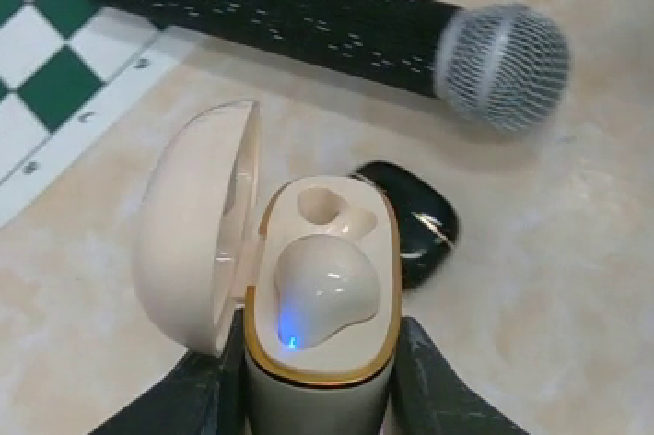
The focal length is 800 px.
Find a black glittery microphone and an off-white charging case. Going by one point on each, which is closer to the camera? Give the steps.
Black glittery microphone: at (479, 58), depth ≈ 30.2 cm
Off-white charging case: at (203, 260), depth ≈ 10.8 cm
Compare the depths: 10.8 < 30.2
Closer: off-white charging case
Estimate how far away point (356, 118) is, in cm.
36.0
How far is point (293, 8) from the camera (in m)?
0.340
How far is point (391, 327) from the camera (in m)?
0.116
